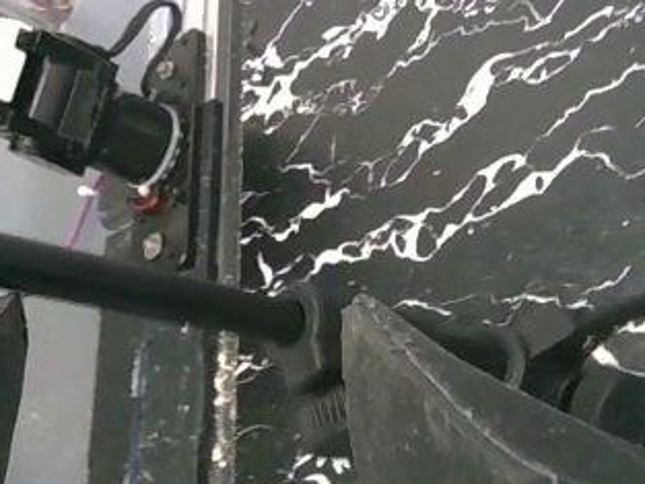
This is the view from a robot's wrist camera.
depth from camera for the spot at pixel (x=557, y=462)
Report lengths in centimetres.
7.8

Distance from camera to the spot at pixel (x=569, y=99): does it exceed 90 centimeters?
No.

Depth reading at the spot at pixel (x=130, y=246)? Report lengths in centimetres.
58.7

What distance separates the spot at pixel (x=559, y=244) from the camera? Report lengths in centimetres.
35.5

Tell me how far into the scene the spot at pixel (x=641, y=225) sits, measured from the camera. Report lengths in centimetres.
33.3

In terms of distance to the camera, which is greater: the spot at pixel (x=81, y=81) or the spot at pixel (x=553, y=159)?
spot at pixel (x=81, y=81)

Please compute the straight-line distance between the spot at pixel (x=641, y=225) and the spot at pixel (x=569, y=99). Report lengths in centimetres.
6.9

